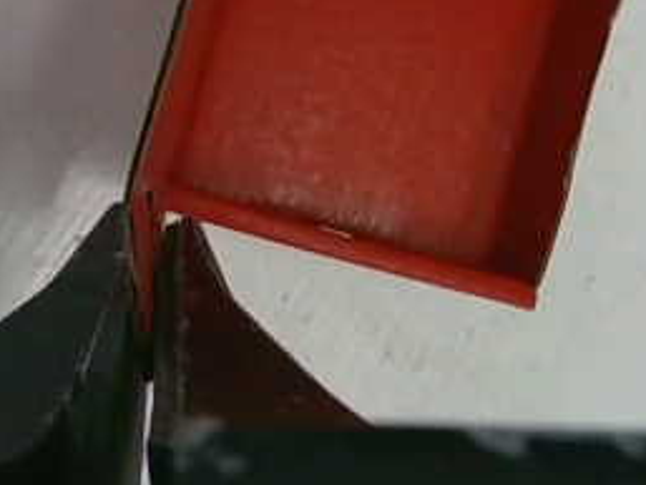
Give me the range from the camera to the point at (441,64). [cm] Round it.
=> 23 cm.
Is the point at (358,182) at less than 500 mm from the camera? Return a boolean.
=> True
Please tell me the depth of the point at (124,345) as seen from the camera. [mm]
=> 93 mm.
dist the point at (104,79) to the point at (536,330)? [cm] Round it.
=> 14 cm.
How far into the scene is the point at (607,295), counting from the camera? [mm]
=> 300 mm.
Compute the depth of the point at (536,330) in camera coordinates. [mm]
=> 289 mm.
